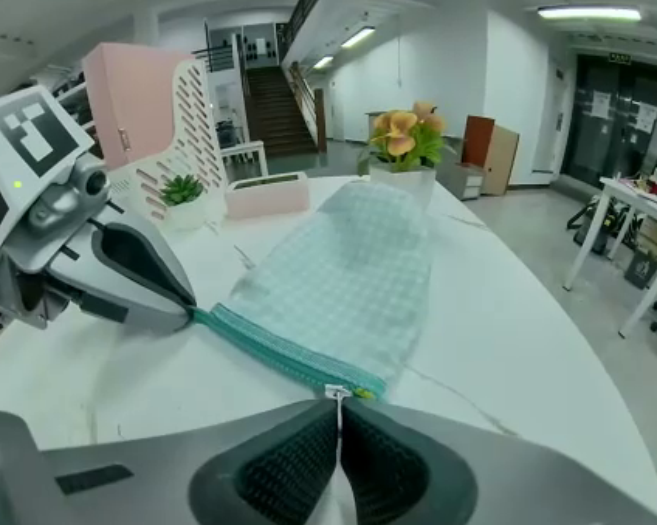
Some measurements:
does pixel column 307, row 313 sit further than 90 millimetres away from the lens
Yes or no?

yes

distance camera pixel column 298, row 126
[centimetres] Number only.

452.8

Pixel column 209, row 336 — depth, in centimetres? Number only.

16.0

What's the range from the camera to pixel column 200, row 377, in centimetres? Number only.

13.2

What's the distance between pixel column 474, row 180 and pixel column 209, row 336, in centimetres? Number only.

309.9

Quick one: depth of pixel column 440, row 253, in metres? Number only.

0.231

